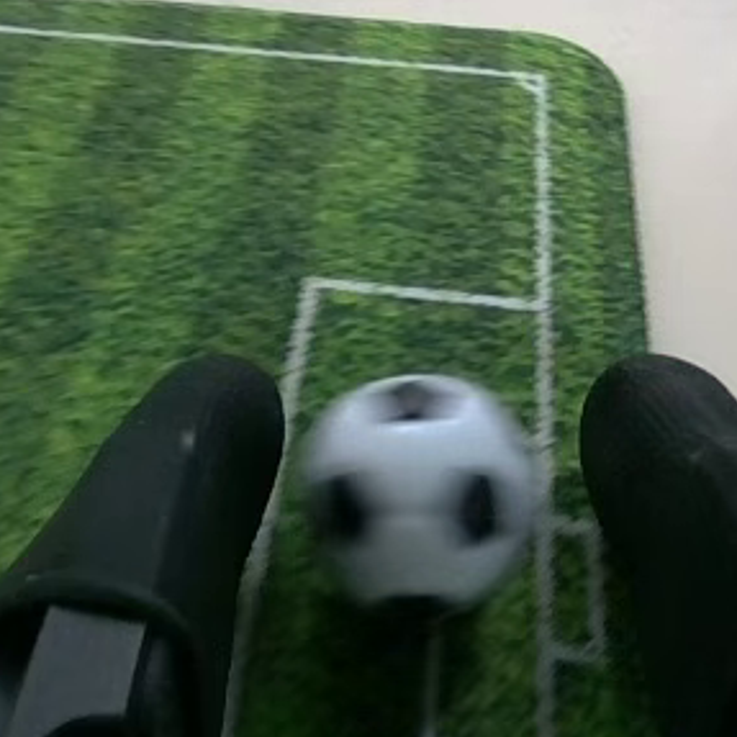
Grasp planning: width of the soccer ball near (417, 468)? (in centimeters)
2.2 centimeters

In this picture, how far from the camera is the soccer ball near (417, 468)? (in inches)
3.5 inches

